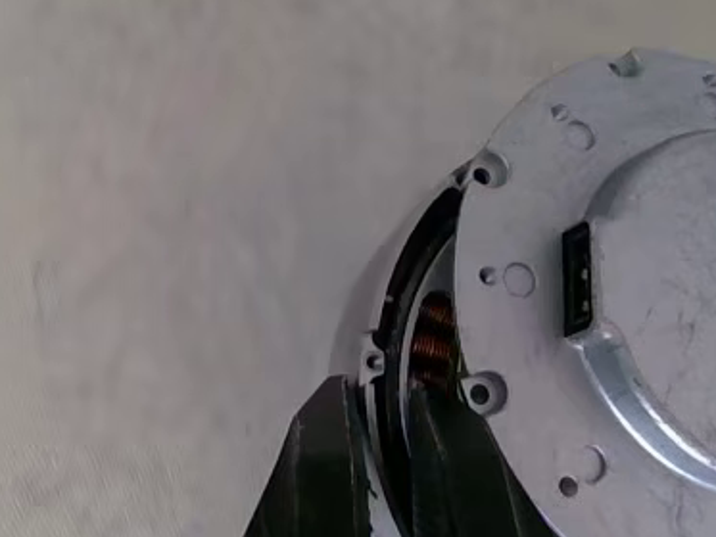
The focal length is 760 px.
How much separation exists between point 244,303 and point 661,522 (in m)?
0.11

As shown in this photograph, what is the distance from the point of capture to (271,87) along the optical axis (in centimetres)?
19.8

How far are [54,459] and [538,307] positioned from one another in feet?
0.38

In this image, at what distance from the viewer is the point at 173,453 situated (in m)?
0.17

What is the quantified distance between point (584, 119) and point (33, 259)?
4.97 inches

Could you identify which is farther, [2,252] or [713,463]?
[2,252]

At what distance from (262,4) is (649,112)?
12.4cm

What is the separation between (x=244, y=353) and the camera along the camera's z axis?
0.586 feet

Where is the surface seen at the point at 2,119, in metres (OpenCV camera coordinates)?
(-0.087, -0.036, 0.179)

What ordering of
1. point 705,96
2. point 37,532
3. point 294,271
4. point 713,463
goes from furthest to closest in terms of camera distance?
point 294,271, point 37,532, point 705,96, point 713,463

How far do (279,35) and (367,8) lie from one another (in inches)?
1.04

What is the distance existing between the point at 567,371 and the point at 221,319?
10.2 centimetres

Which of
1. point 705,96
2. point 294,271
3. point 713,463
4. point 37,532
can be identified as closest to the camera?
point 713,463

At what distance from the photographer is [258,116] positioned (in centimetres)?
19.5

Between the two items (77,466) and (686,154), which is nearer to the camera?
(686,154)

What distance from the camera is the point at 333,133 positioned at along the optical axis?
0.653 ft

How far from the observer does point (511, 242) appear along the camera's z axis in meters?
0.10

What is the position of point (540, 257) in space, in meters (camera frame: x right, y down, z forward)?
(0.023, -0.001, 0.100)

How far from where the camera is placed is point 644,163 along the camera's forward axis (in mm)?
102

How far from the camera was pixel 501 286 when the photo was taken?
98 millimetres

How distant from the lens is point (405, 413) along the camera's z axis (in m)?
0.10

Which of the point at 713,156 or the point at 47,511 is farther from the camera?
the point at 47,511

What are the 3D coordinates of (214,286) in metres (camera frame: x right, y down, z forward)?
(-0.035, 0.004, 0.181)
